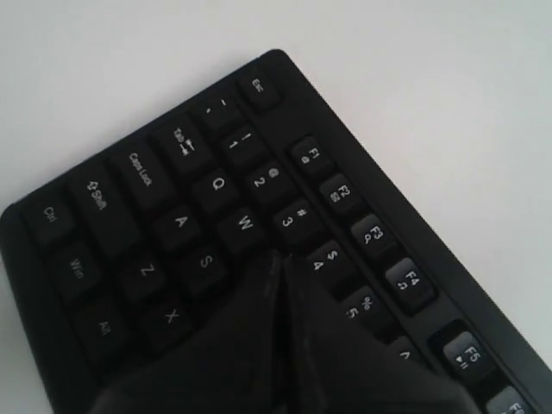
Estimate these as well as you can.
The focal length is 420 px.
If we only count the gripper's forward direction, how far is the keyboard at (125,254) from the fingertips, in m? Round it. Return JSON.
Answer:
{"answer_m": 0.04}
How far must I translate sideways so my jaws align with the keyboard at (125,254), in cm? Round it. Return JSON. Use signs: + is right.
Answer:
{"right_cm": -6}
